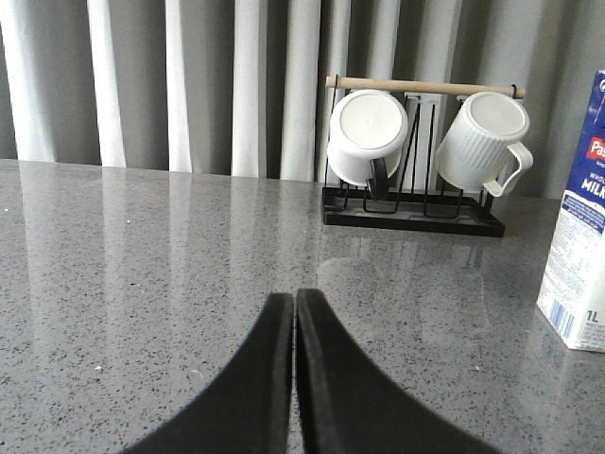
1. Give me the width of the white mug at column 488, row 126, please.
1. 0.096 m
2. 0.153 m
1.
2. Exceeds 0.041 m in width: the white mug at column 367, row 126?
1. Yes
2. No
1.
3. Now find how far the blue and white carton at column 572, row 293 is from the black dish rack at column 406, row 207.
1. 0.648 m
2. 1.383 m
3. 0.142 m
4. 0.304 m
4.
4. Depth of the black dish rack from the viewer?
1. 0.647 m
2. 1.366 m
1.
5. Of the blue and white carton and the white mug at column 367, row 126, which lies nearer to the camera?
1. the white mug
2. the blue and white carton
2.
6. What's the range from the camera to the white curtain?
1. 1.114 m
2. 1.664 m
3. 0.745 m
3.
